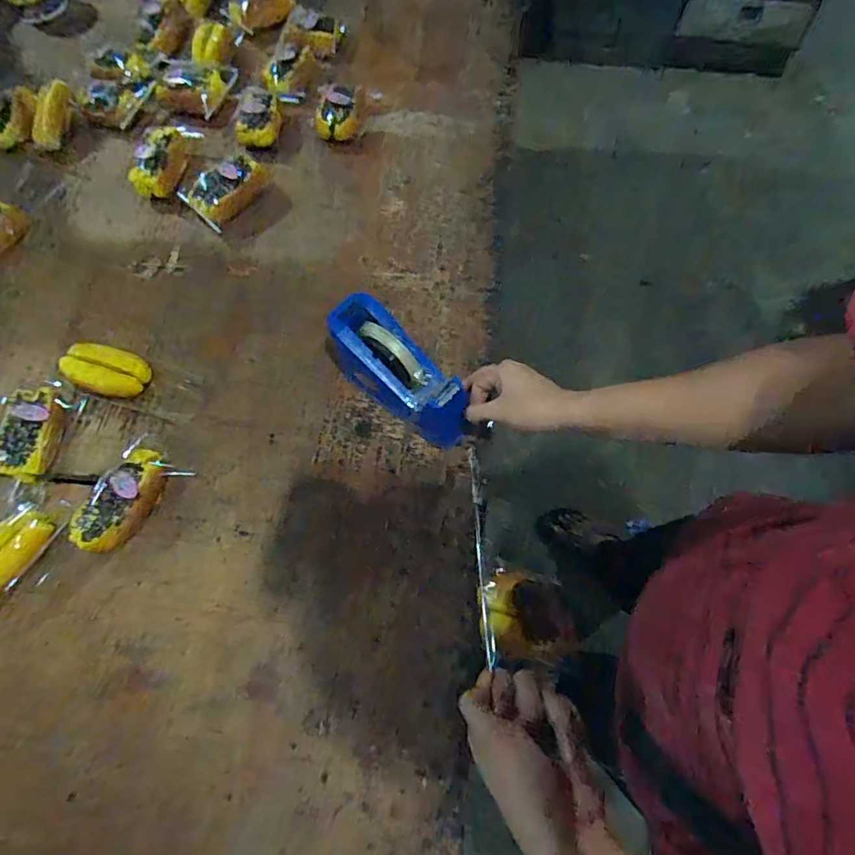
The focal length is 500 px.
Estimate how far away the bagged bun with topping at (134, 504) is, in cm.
60.6
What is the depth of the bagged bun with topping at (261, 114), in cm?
84.1
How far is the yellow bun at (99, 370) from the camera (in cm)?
67.8
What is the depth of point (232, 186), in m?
0.757
